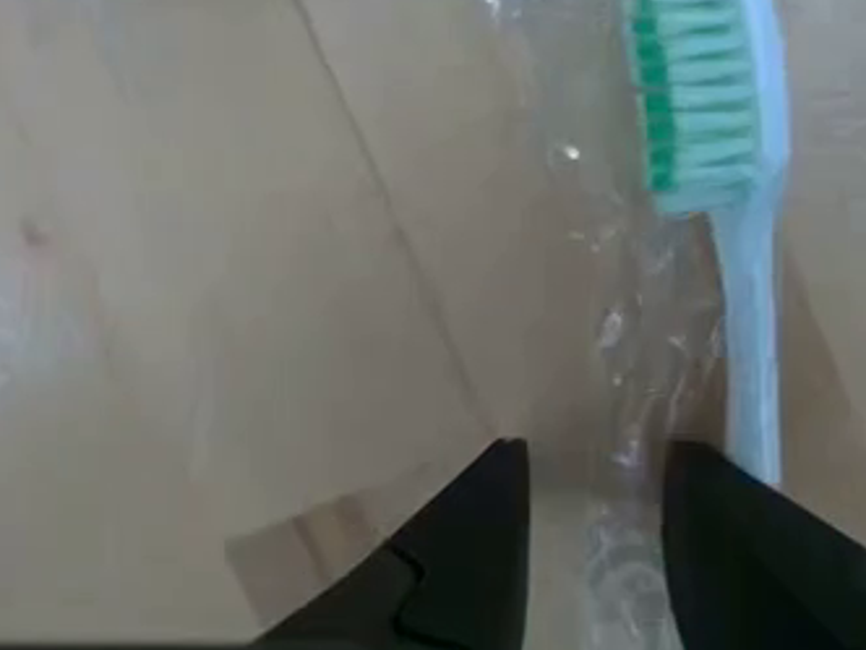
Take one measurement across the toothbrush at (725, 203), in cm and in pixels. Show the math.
Actual size ≈ 1.4 cm
Edges: (660, 213), (782, 195)
Size in the image = sqrt((782 - 660)^2 + (213 - 195)^2) = 123 px
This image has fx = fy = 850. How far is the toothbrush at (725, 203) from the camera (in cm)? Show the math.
Depth = focal length * actual size / size in the image = 850 * 1.4 / 123 = 9.7 cm
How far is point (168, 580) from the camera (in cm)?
12.1
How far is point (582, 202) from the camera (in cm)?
10.3
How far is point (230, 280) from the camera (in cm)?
11.2
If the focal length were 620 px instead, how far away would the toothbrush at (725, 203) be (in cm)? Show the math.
Depth = focal length * actual size / size in the image = 620 * 1.4 / 123 = 7.1 cm
